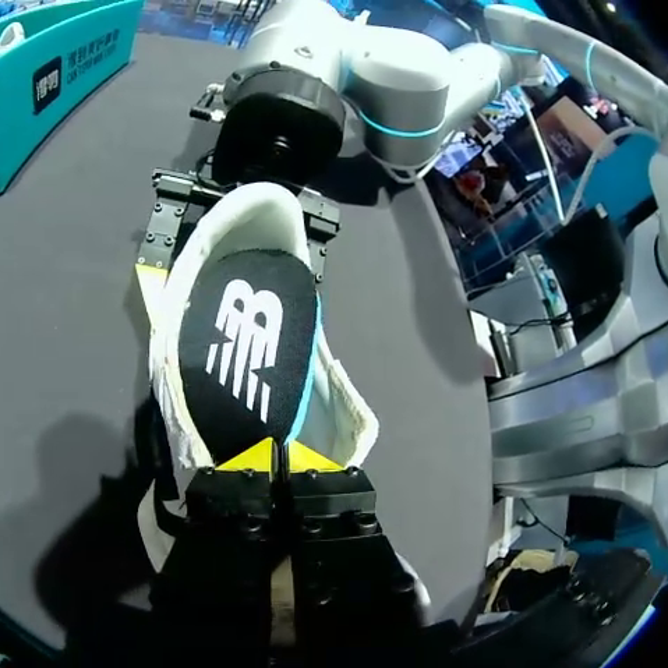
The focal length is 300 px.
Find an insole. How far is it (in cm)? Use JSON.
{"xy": [253, 313], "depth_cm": 12.7}
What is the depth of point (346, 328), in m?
0.272
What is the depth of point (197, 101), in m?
0.306
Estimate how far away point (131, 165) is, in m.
0.229
